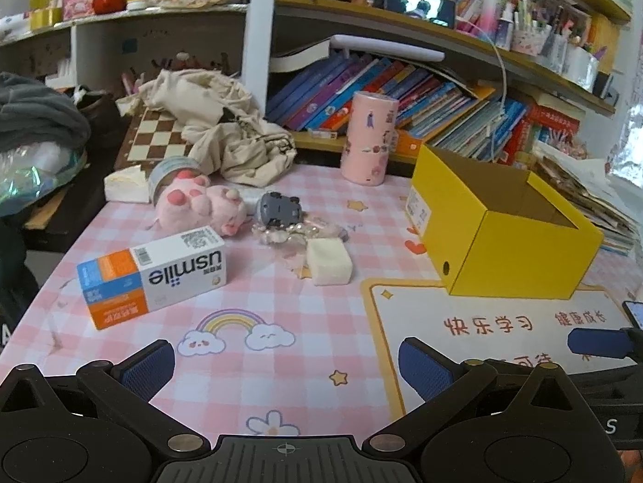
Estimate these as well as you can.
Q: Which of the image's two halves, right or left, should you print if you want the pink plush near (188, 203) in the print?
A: Left
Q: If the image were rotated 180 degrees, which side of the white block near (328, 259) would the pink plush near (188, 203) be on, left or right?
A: Right
